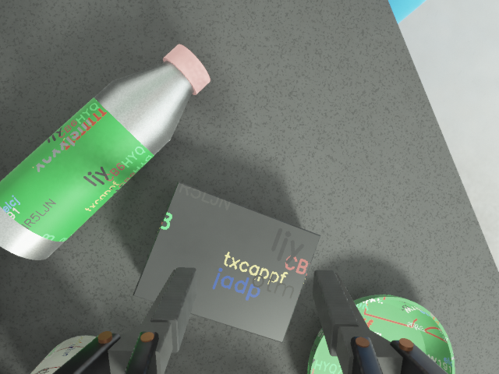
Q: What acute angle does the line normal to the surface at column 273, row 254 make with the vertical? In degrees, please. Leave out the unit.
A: 0
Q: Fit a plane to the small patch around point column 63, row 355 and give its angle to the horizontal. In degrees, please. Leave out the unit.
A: 90
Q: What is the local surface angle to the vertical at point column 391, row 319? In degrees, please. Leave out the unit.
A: 90
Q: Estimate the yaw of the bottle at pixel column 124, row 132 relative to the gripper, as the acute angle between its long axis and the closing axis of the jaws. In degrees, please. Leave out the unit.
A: 46
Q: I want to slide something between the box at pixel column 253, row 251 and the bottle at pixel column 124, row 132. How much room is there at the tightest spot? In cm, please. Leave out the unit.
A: 2.3
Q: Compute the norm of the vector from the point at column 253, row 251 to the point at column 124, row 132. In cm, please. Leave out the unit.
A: 10.5
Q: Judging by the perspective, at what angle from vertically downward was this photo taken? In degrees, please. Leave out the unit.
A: 10
